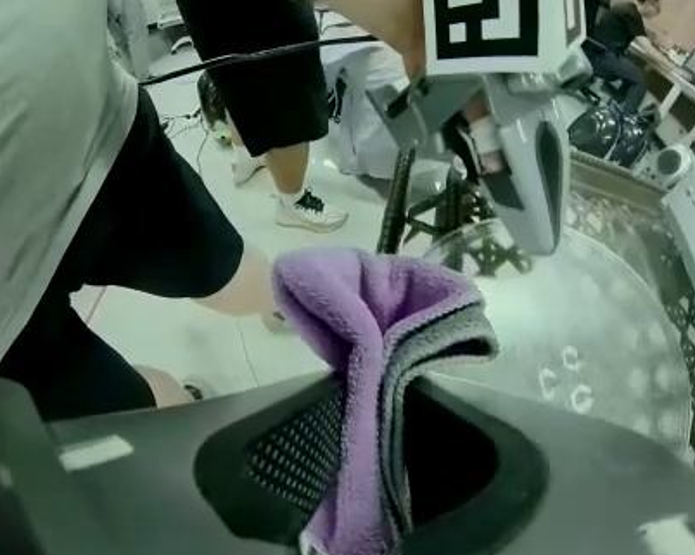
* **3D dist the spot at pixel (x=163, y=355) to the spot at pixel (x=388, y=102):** 102.9cm.
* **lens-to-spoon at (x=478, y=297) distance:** No spoon in view.
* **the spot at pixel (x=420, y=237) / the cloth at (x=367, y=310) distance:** 11.4cm.
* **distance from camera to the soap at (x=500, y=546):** Not found.
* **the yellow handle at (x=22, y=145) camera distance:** Not found.
